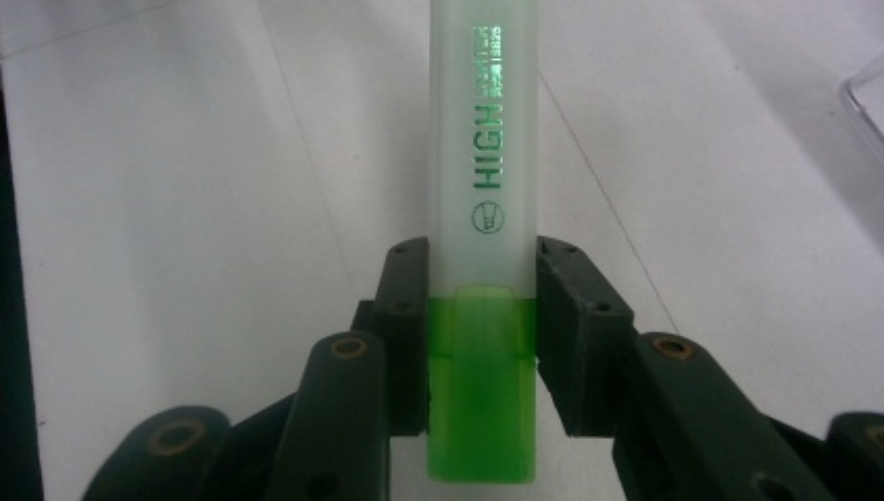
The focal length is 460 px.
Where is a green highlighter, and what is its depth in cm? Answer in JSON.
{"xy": [482, 32], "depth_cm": 8.7}
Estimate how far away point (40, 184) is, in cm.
16.7
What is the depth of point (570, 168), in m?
0.16
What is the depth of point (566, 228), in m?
0.15
